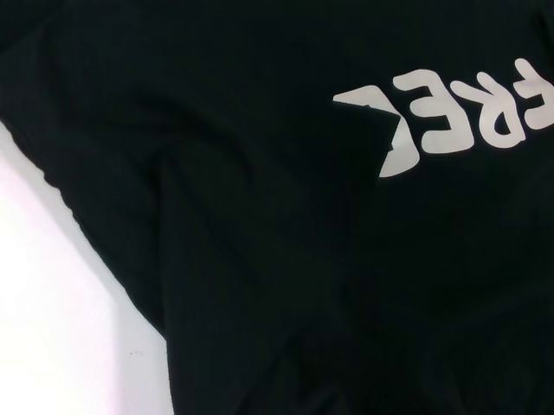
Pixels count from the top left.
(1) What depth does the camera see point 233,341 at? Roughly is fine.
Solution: ~208 millimetres
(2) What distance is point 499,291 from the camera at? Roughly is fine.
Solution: ~258 millimetres
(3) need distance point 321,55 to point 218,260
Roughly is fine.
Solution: ~135 millimetres
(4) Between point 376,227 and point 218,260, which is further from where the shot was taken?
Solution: point 376,227
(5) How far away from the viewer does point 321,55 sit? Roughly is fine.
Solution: ~287 millimetres
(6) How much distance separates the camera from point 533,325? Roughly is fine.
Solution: ~255 millimetres
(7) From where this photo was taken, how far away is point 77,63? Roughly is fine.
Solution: ~243 millimetres
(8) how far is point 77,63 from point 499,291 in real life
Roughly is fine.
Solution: ~227 millimetres
